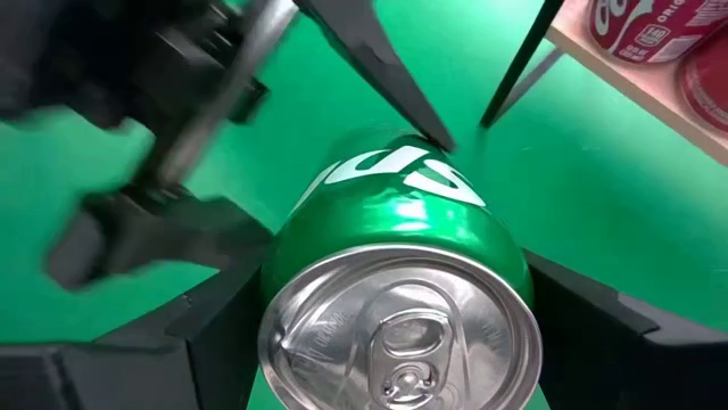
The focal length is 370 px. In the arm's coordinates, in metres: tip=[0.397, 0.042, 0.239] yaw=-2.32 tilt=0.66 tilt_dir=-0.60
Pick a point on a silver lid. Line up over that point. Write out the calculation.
Silver lid: at (400, 329)
Spot straight below the gripper: (398, 265)
Offset right in the image ≈ 0.002 m
Offset up in the image ≈ -0.016 m
Image right, in the arm's axes = (cos(yaw), sin(yaw)) = (cos(-2.32), sin(-2.32)) = (-0.681, -0.732)
Image up, in the arm's axes = (-sin(yaw), cos(yaw)) = (0.732, -0.681)
Move = offset right × image right + offset up × image up = 0.002 × (-0.681, -0.732) + (-0.016) × (0.732, -0.681) = (-0.013, 0.009) m
New position = tip + move = (0.397, 0.042) + (-0.013, 0.009) = (0.384, 0.051) m
Length of the move = √((-0.013)² + 0.009²) = 0.016 m
Lined up before the move (within 0.02 m)? 0.016 < 0.02, so yes
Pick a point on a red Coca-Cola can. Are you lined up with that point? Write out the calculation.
Red Coca-Cola can: at (645, 30)
Spot straight below the gripper: (398, 265)
Offset right in the image ≈ 0.138 m
Offset up in the image ≈ 0.134 m
Image right, in the arm's axes = (cos(yaw), sin(yaw)) = (cos(-2.32), sin(-2.32)) = (-0.681, -0.732)
Image up, in the arm's axes = (-sin(yaw), cos(yaw)) = (0.732, -0.681)
Move = offset right × image right + offset up × image up = 0.138 × (-0.681, -0.732) + 0.134 × (0.732, -0.681) = (0.004, -0.192) m
New position = tip + move = (0.397, 0.042) + (0.004, -0.192) = (0.401, -0.150) m
Length of the move = √(0.004² + (-0.192)²) = 0.192 m
Lined up (within 0.02 m)? 0.192 ≥ 0.02, so no
